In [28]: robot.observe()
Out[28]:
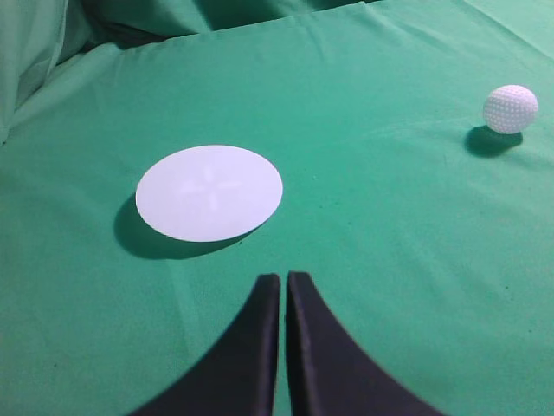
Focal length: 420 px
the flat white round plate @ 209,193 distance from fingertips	23 cm
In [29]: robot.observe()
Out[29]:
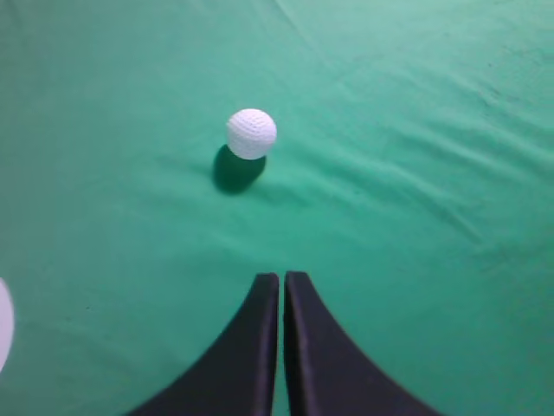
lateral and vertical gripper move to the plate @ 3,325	18 cm to the left, 10 cm down
